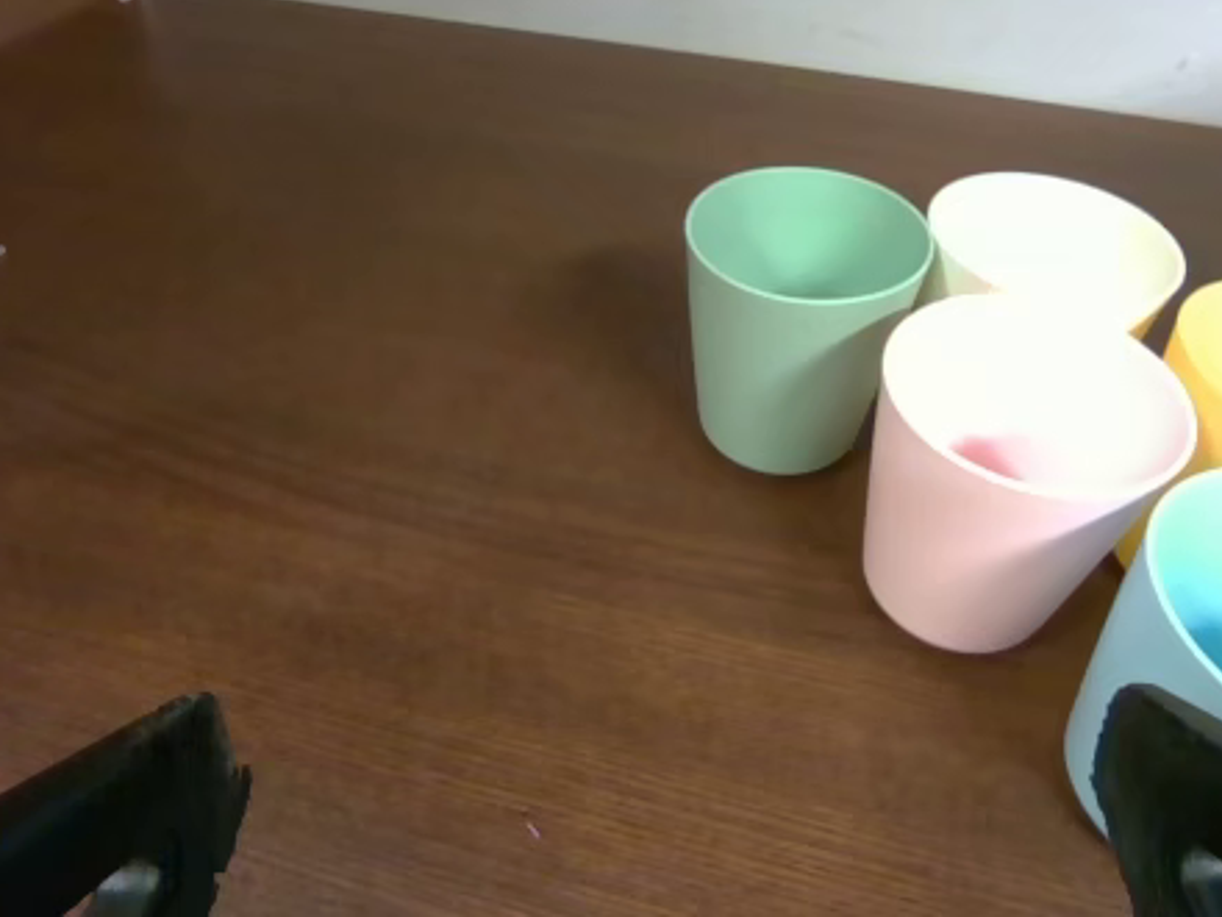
[request] Which way does the soft pink plastic cup @ (1037, 432) slide in the picture if it's pulled away from the green cup @ (806, 237), left or right?
[reply] right
[request] Moving the green cup @ (806, 237) the greatest distance sideways to touch a side border, which border, right or left, would it touch?
[reply] left
[request] If the soft pink plastic cup @ (1037, 432) were pushed sideways toward the image's middle, would it go right or left?
[reply] left
